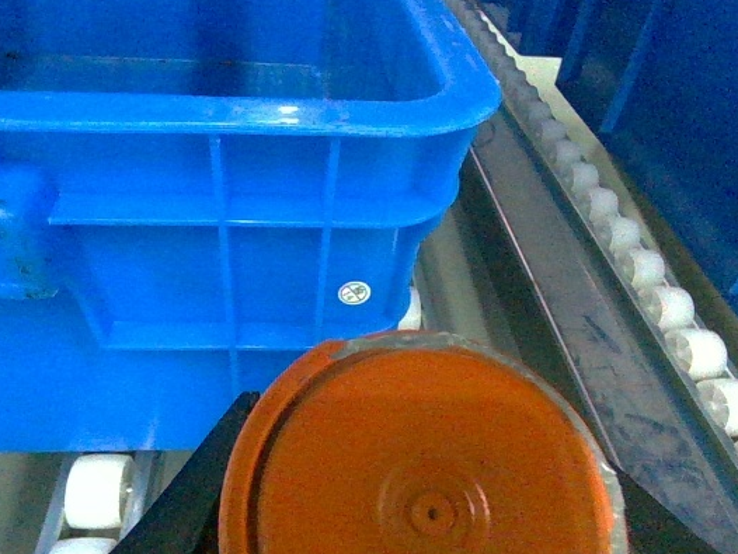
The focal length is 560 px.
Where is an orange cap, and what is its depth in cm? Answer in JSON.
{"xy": [418, 480], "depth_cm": 6.3}
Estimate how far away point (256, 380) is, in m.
0.189
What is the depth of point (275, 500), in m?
0.062
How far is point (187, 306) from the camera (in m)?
0.163
